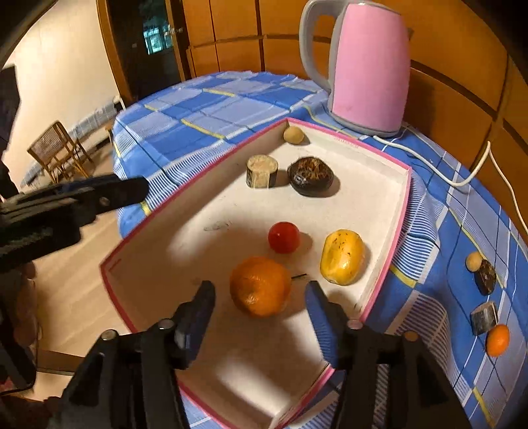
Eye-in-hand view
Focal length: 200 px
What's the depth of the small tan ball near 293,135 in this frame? About 25.4 centimeters
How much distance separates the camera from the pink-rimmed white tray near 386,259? About 13.3 centimeters
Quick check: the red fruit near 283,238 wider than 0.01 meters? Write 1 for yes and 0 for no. 1
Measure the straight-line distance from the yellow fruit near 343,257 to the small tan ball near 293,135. About 19.0 centimeters
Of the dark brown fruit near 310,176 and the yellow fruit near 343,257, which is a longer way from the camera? The dark brown fruit
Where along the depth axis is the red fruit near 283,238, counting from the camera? About 15.6 centimeters
